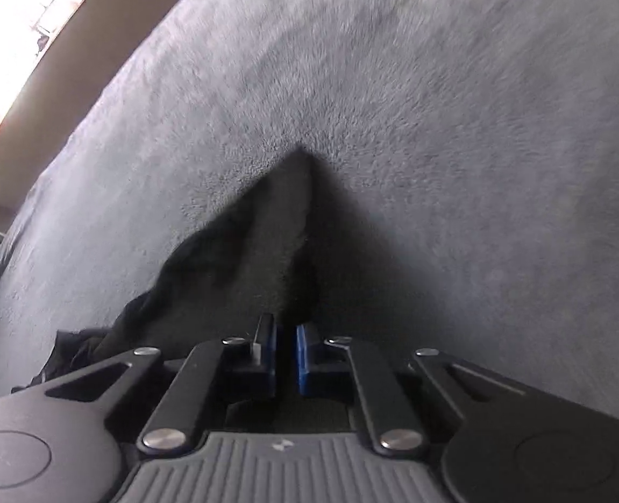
Input: How far away from the viewer does the spot at pixel (245, 78) sit? [centimetres] Use a full sentence.
Output: The z-distance from the camera to the spot at pixel (245, 78) is 30cm.
Input: What is the depth value of the spot at pixel (42, 78)? [centimetres] Use a full sentence.
Output: The spot at pixel (42, 78) has a depth from the camera of 101cm.
Input: Of the spot at pixel (358, 295) and the spot at pixel (539, 324), which is a longer way from the camera? Use a full sentence.
Output: Depth comparison of the spot at pixel (358, 295) and the spot at pixel (539, 324): the farther is the spot at pixel (358, 295).
Input: What's the camera's distance to the spot at pixel (293, 84)? [centimetres] Use a full sentence.
Output: The camera sees the spot at pixel (293, 84) at a depth of 26cm.
Input: dist the spot at pixel (293, 84) to the spot at pixel (539, 324)? [centimetres] Use a full sentence.
Output: The vector from the spot at pixel (293, 84) to the spot at pixel (539, 324) has a length of 21cm.
Input: Determine the distance from the spot at pixel (481, 169) to the spot at pixel (152, 68). [centimetres] Use a full sentence.
Output: The distance of the spot at pixel (481, 169) from the spot at pixel (152, 68) is about 50cm.
Input: distance from the spot at pixel (245, 78) to the spot at pixel (42, 78)? [centimetres] Use a full sentence.
Output: The estimated distance from the spot at pixel (42, 78) to the spot at pixel (245, 78) is 117cm.
